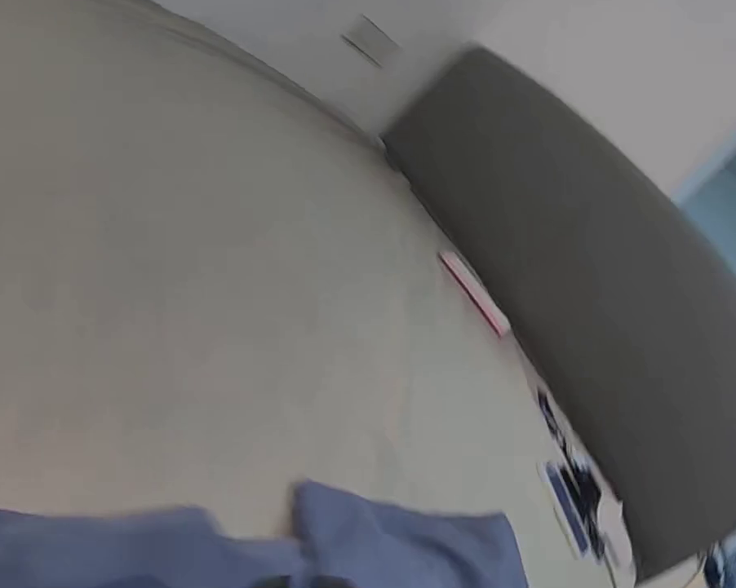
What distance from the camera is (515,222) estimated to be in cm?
117.5

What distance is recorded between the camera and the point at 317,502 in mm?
257

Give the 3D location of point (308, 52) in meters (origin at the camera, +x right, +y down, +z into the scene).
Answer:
(-0.155, -0.735, 1.289)

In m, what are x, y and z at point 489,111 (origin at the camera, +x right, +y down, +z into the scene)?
(0.368, -0.550, 1.310)

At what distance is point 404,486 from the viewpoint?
0.349 m

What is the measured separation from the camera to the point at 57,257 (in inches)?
9.50

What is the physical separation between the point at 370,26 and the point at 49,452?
1.456 meters

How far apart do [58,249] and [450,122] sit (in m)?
1.327

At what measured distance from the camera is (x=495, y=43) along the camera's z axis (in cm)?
142.0

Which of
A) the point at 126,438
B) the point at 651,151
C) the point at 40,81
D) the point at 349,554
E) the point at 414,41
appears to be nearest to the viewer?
the point at 126,438

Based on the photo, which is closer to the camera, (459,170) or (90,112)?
(90,112)

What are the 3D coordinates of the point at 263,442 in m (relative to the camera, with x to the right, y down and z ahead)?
(-0.063, 0.091, 0.269)

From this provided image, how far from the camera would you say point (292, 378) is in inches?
13.25

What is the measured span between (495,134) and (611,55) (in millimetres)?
448

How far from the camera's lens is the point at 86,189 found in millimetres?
305

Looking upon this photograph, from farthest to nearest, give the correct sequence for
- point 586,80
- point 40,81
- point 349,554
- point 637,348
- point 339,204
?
point 586,80 > point 637,348 > point 339,204 > point 40,81 > point 349,554

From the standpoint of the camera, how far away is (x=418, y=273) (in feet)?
2.596

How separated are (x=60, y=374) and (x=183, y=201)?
0.239 meters

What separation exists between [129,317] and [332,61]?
1.314 m

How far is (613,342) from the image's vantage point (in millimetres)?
941

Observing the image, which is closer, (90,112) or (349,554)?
(349,554)

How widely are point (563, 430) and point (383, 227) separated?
0.535 metres

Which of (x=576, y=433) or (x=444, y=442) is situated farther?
(x=576, y=433)
